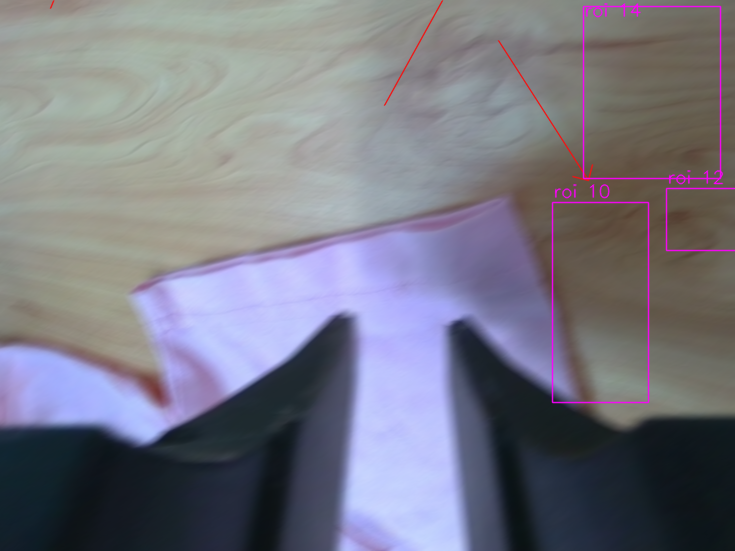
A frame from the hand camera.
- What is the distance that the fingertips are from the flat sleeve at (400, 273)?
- That's about 0.020 m.
